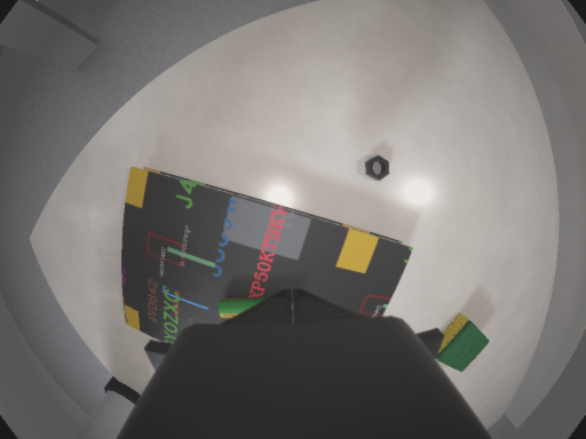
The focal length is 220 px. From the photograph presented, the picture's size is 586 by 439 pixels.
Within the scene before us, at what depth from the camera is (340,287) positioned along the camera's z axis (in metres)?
0.151

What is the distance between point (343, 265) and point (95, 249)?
0.781 feet

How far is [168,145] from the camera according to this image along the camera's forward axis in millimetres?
146

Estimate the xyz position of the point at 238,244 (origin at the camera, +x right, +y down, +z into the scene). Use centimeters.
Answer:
(-3.6, 1.6, 14.3)

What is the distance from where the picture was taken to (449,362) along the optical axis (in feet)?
0.562

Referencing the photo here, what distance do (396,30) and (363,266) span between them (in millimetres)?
213

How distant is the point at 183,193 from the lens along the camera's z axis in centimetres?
13.5

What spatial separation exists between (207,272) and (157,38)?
1.252 m

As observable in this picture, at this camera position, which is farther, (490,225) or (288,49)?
(490,225)

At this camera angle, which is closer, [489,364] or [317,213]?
[317,213]

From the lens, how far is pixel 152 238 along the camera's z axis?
14.0 cm

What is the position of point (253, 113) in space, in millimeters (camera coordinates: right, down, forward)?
(-29, -77, 145)

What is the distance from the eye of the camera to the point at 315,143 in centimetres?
15.0

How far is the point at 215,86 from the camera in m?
0.139

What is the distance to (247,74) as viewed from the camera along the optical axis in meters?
0.139

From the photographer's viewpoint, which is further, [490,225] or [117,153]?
[490,225]

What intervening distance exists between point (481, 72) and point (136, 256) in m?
0.384
